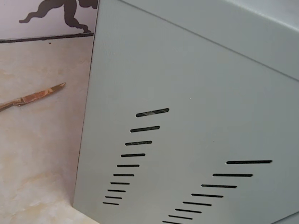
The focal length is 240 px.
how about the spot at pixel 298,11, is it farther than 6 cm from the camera yes
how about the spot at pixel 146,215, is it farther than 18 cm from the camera yes
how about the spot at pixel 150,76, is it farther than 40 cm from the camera no
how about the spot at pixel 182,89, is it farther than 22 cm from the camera no
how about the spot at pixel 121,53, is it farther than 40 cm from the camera no
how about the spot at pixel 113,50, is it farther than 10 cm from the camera yes
